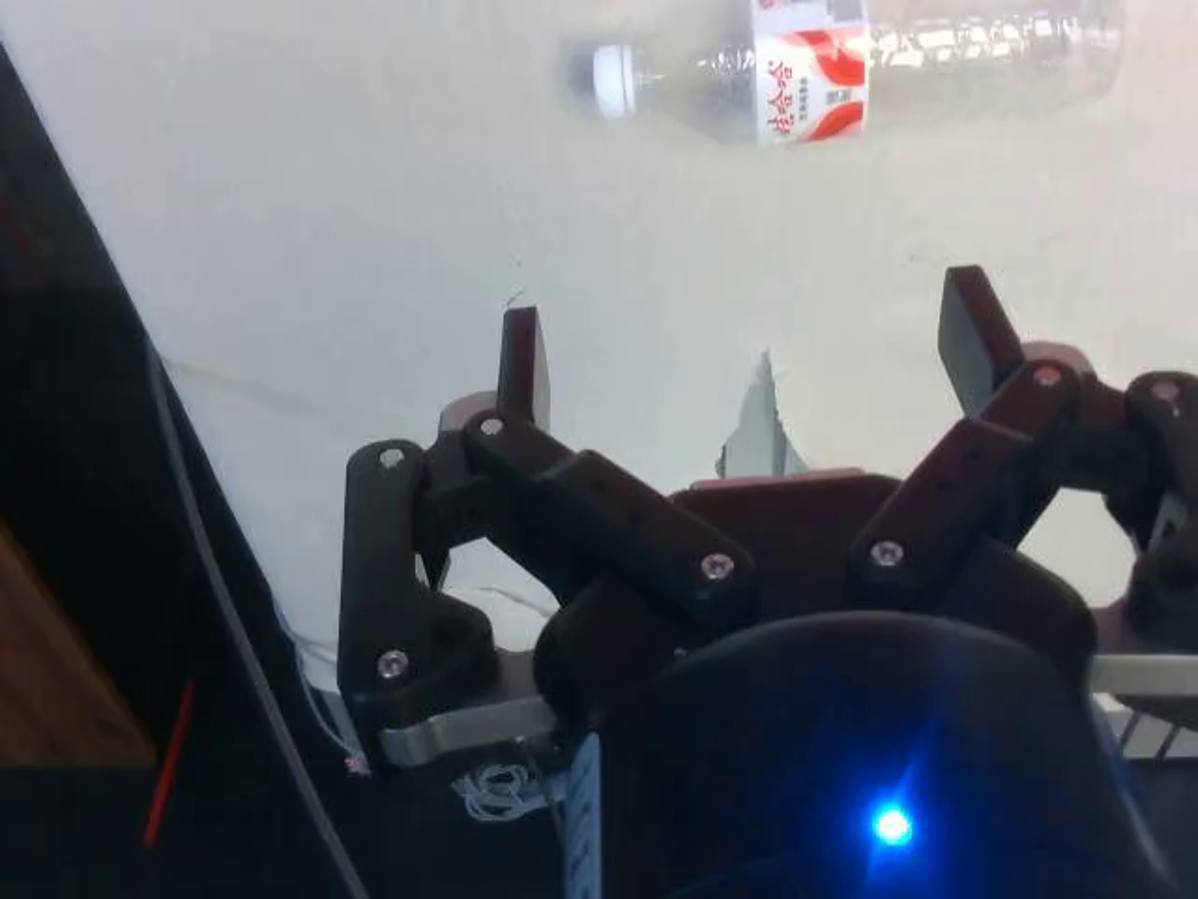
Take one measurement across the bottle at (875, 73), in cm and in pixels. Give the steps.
True size: about 22.6 cm
Opposite edges: (594, 73), (1116, 73)
Apparent size = 1116 - 594 = 522 px
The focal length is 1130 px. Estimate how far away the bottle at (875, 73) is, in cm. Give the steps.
Distance from the camera = focal length * true size / apparent size = 1130 * 22.6 / 522 = 48.9 cm
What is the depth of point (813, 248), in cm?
63.4
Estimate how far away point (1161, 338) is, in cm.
67.7
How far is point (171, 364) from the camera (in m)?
0.706
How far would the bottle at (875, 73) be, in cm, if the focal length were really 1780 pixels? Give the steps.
Distance from the camera = focal length * true size / apparent size = 1780 * 22.6 / 522 = 77.1 cm
